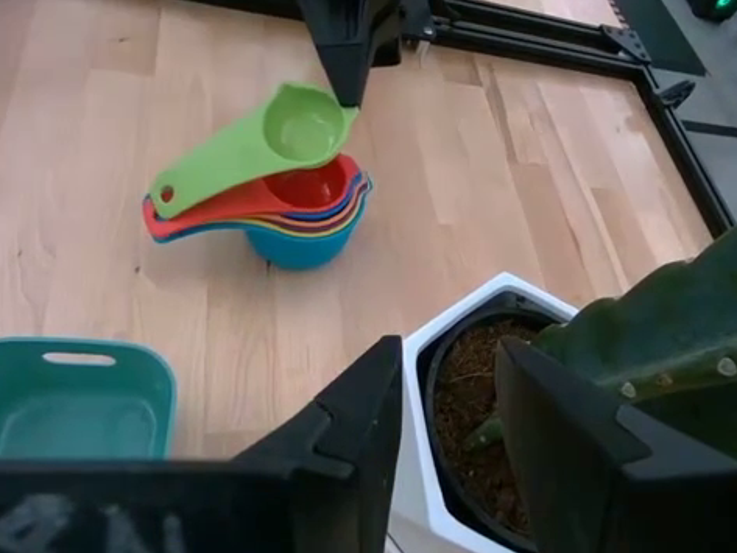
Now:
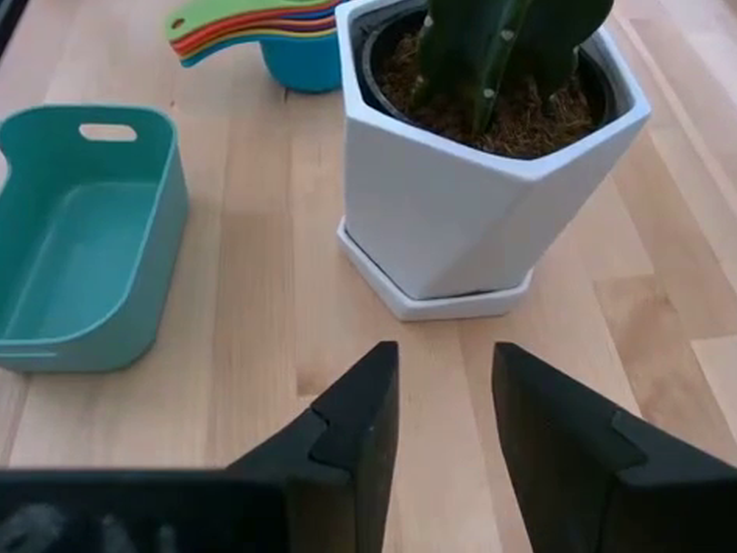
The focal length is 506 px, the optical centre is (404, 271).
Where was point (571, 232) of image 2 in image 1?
hidden
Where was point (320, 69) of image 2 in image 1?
[315, 255]
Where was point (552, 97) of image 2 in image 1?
hidden
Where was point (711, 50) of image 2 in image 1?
[656, 234]
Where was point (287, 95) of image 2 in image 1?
[269, 266]
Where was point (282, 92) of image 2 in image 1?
[264, 263]
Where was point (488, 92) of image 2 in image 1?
hidden
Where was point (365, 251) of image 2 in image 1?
hidden
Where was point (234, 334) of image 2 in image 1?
out of view
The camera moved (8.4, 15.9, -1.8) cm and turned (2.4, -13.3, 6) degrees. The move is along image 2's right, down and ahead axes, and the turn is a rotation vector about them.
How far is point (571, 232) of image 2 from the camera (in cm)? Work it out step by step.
In image 1: hidden, so can't triangulate
Estimated depth ≈ 34.7 cm
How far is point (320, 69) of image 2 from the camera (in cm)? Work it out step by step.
In image 1: (315, 255)
Lens distortion: small
Corrected for the turn = (315, 255) rotated by (-2.4, 13.3, -6) degrees = (433, 279)
Parallax in y = 279 − 69 = 210 px
Pixels from centre = 279 − 271 = 8 px
Depth = (focal length × move down − pixels from centre × move ahead) / parallax = (506 × 15.9 − 8 × (-1.8)) / 210 = (8045.4 − (-14.4)) / 210 = 8059.8 / 210 = 38.4 cm
